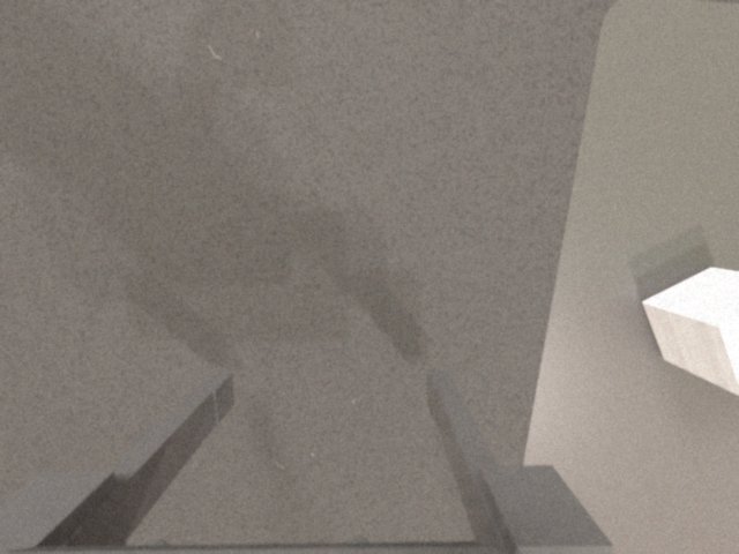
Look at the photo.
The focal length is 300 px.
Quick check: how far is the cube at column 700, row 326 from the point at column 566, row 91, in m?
0.117
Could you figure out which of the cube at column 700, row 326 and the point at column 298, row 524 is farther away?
point at column 298, row 524
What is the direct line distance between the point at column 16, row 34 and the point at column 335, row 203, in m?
0.149
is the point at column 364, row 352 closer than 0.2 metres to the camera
yes
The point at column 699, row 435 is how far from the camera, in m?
0.173
